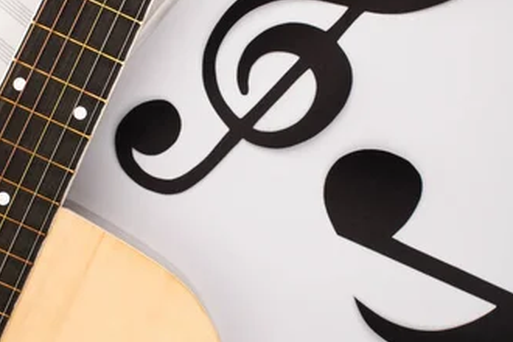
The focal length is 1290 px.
What depth would a depth sensor at the camera report for the note head at [372, 196] in meters? Roughly is fine. 0.71 m.
Am I right that the note head at [372, 196] is wider than 0.12 m? Reply YES or NO. NO.
